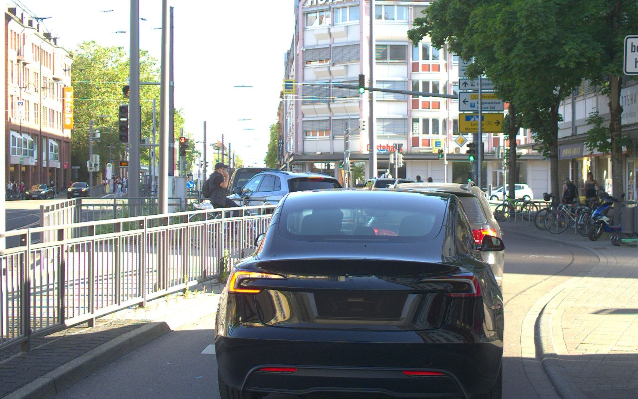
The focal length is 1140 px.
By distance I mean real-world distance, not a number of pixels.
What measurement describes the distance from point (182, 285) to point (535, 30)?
17156 millimetres

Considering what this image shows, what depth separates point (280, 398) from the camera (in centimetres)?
668

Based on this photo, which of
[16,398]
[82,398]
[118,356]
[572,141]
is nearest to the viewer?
[16,398]

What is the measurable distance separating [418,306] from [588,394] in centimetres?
210

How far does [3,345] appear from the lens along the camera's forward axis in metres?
8.20

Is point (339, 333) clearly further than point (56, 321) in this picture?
No

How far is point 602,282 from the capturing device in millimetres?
16776

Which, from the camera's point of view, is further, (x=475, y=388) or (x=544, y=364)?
(x=544, y=364)

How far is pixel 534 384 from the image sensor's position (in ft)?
28.4

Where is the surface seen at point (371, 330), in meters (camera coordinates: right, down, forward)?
(0.31, 0.77, 6.57)

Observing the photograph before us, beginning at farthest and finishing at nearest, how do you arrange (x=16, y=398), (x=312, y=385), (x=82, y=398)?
(x=82, y=398) → (x=16, y=398) → (x=312, y=385)

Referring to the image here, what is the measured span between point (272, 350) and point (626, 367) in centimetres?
379

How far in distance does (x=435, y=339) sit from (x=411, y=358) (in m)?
0.18

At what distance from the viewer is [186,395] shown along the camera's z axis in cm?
805

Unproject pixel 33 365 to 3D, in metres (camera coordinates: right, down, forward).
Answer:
(-2.09, 1.25, 8.41)

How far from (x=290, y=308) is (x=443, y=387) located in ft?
3.28

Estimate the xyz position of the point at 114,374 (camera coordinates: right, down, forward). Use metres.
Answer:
(-1.55, 1.37, 8.74)

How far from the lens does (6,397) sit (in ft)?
23.7

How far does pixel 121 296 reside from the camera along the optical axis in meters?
10.9

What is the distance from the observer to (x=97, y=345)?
31.1ft

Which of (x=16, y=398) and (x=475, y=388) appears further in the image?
(x=16, y=398)

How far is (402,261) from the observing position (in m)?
6.64

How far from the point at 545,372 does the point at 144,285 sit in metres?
4.29
